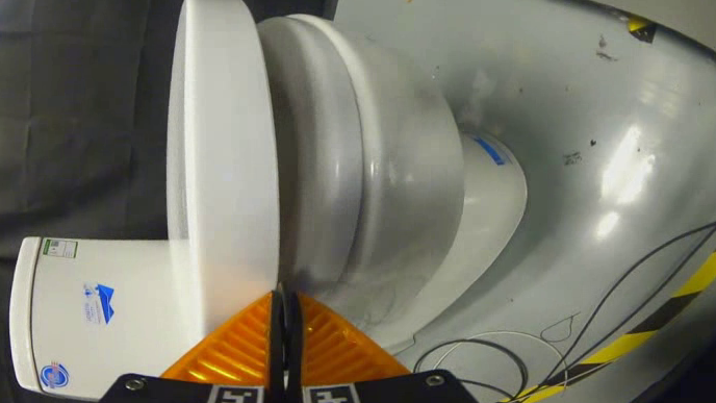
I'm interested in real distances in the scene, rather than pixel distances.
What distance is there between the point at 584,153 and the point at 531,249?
156 mm

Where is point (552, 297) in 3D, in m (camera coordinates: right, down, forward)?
(0.260, 0.152, 0.382)

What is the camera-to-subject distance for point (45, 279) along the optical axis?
335mm

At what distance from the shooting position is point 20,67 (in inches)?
20.84

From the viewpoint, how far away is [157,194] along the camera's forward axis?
957mm

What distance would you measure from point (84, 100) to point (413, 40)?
896mm

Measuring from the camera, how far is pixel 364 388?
0.248 ft

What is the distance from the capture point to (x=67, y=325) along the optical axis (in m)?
0.310

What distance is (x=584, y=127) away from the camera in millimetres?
357

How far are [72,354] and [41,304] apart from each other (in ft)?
0.332

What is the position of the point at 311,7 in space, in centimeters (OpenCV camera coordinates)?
(-11.9, -67.8, 88.4)

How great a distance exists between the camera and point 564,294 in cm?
36.9

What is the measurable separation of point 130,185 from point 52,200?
0.299 m

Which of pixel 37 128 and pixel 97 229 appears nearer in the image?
pixel 37 128

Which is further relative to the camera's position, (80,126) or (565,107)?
(80,126)

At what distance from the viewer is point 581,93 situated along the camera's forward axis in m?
0.355
